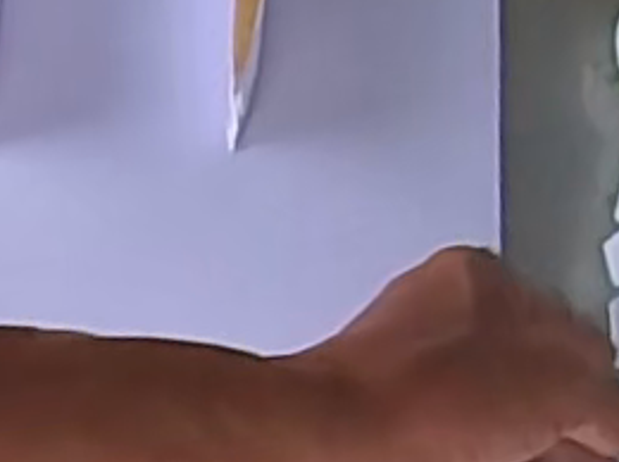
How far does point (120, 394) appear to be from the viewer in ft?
1.090

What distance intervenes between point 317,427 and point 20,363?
78 millimetres

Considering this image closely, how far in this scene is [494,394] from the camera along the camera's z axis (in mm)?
360

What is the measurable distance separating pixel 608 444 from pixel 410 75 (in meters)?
0.162

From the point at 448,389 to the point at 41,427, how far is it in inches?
4.22

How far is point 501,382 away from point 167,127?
195mm

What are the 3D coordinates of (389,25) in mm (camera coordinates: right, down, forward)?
(30, -78, 515)

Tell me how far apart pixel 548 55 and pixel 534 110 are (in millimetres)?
23

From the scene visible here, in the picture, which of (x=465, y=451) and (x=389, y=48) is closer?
(x=465, y=451)

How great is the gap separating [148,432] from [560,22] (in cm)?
29.7

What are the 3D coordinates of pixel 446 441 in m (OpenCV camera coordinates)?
(0.036, 0.055, 0.357)

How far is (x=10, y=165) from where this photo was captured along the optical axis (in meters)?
0.497

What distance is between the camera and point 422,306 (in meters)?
0.381

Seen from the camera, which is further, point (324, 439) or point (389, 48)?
point (389, 48)

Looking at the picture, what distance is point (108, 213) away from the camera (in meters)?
0.498

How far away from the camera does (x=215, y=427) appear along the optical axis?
1.110ft

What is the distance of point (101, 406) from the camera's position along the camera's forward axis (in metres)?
0.329

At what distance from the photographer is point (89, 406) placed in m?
0.329

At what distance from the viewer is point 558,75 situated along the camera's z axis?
552 millimetres

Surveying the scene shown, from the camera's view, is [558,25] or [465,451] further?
[558,25]

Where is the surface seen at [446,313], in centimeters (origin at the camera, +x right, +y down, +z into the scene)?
(3.8, 2.3, 37.5)
